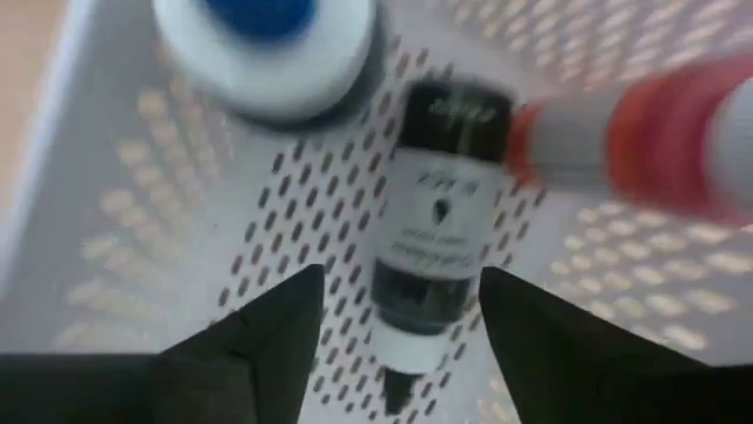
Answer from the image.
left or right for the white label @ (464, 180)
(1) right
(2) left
1
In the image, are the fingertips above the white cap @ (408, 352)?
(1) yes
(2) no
1
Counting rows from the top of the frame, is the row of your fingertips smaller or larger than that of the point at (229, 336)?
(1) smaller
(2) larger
1
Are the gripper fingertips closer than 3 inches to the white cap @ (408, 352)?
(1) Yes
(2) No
1
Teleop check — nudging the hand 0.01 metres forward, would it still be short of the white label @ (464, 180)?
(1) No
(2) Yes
2
